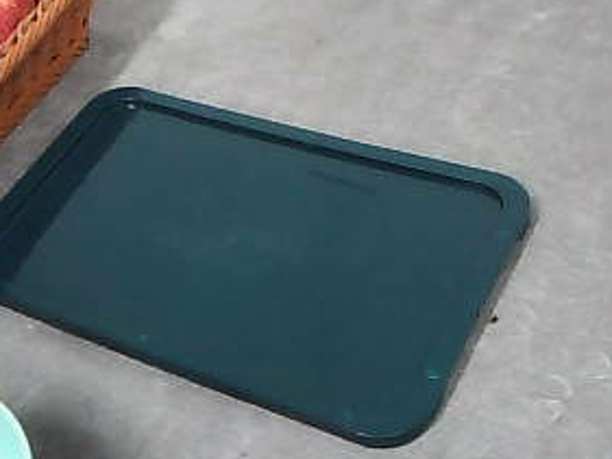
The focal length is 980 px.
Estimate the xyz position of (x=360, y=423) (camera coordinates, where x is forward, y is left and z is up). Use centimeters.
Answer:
(41.6, -2.3, -8.2)

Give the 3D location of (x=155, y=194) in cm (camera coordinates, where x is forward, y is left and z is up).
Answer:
(53.0, 8.2, 1.9)

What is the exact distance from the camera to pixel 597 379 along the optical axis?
1.389 ft

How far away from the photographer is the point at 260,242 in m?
0.50

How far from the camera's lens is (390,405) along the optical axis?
1.382 ft

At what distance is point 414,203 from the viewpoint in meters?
0.50

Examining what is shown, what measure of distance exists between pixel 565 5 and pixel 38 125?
32.1 centimetres

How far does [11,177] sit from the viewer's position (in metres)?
0.56

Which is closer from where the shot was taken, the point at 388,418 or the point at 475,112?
the point at 388,418

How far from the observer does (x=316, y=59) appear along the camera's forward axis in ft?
1.94

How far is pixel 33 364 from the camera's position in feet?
1.53

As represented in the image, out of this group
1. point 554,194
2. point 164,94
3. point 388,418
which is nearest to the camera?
point 388,418

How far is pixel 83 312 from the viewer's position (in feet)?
1.58

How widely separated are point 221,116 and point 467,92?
0.453ft

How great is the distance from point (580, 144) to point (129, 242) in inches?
9.37

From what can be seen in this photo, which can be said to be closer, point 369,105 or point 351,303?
point 351,303

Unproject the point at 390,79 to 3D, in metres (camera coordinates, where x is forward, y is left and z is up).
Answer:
(0.572, -0.048, 0.086)

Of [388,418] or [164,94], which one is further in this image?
[164,94]

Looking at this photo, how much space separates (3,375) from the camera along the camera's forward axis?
46.4cm

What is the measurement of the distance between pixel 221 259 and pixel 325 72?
15.2 cm

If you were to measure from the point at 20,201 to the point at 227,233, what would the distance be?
125 mm

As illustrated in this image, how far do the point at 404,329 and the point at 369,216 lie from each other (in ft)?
0.24

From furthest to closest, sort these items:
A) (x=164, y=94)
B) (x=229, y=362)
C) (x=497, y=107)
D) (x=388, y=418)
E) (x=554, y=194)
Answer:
(x=164, y=94) → (x=497, y=107) → (x=554, y=194) → (x=229, y=362) → (x=388, y=418)
